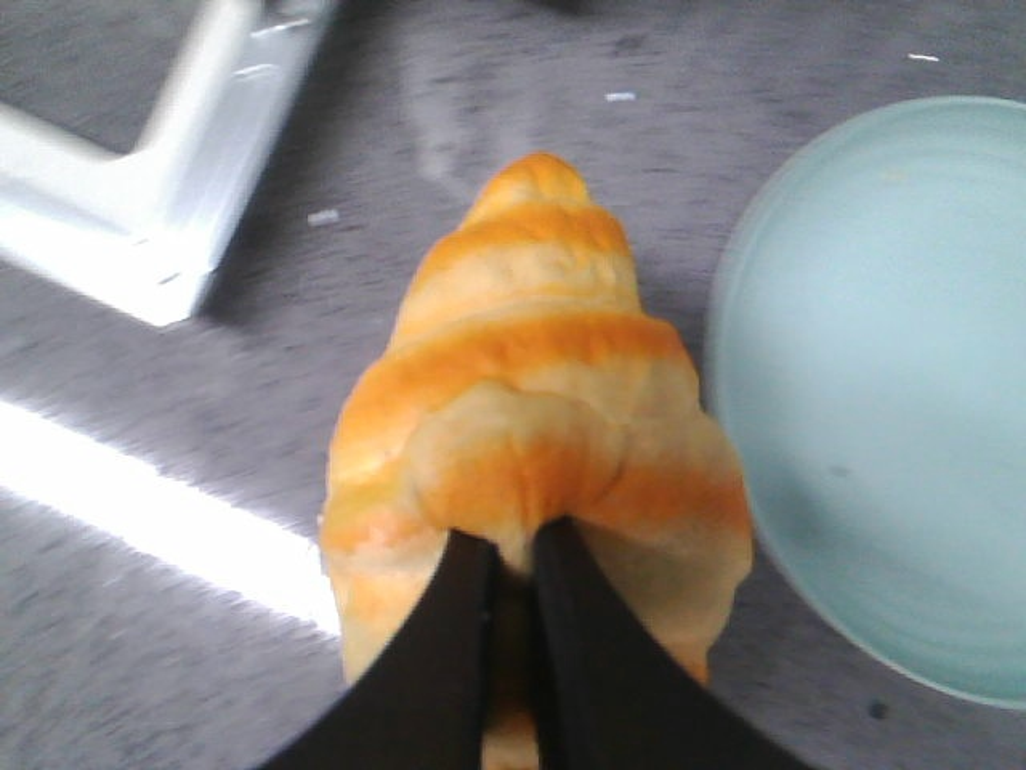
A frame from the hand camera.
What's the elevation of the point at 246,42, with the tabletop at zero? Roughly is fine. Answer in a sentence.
It's 40 millimetres up.

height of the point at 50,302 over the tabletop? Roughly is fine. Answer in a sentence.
Its height is 0 millimetres.

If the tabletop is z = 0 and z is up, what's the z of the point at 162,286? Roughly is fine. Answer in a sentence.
It's 38 millimetres up.

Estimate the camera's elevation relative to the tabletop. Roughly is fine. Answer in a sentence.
The camera is at 271 millimetres.

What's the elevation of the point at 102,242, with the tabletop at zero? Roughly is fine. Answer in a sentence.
Its height is 38 millimetres.

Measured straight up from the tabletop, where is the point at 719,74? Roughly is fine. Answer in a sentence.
Its height is 0 millimetres.

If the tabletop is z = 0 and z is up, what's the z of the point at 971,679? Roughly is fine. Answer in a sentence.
Its height is 17 millimetres.

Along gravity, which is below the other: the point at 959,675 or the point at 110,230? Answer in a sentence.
It's the point at 959,675.

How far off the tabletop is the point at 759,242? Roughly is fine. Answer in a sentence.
It's 21 millimetres up.

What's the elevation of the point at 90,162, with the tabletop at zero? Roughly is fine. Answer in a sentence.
Its height is 38 millimetres.

